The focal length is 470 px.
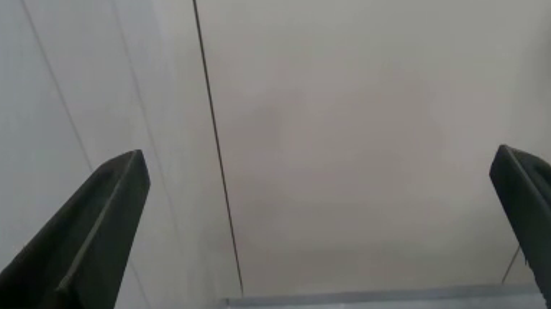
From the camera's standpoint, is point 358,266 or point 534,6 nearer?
point 534,6

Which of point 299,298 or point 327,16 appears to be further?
point 299,298

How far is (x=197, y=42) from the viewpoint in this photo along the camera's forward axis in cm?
47.2

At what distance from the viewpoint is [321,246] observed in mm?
669

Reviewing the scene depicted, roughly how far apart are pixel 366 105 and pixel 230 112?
0.494ft

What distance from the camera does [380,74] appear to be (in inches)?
19.58

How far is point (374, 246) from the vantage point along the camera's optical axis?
26.64 inches

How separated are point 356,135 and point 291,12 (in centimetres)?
16.6

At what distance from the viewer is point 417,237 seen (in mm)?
665

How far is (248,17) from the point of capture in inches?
18.08

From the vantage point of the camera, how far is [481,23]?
46.3 cm

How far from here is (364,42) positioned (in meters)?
0.476

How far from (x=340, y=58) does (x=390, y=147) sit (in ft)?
0.438

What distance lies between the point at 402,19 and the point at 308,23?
0.301 ft

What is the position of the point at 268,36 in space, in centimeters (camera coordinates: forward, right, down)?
(47.1, -0.6, -11.7)

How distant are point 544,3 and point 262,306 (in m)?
0.576

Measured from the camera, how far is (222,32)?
46.7 centimetres

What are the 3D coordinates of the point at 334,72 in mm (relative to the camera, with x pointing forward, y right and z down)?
(496, 63, -86)

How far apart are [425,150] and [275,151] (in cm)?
18.0

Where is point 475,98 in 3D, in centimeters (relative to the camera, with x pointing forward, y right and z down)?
(51.4, 22.3, -6.2)
